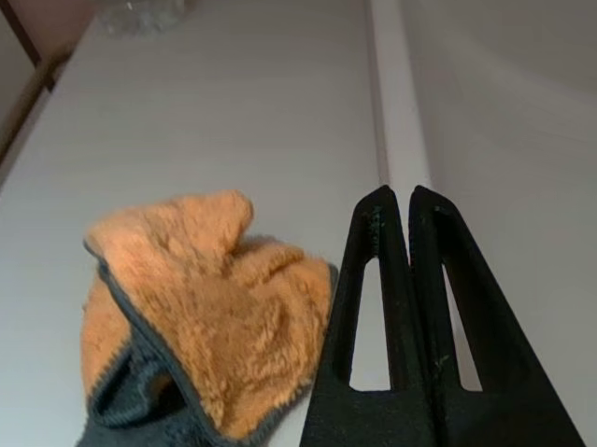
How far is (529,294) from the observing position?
0.948ft

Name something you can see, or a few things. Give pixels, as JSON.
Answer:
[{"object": "towel", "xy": [200, 312]}]

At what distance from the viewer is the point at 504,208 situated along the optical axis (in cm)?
32.1

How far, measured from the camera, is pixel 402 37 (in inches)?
11.19

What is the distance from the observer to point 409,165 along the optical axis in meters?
0.22
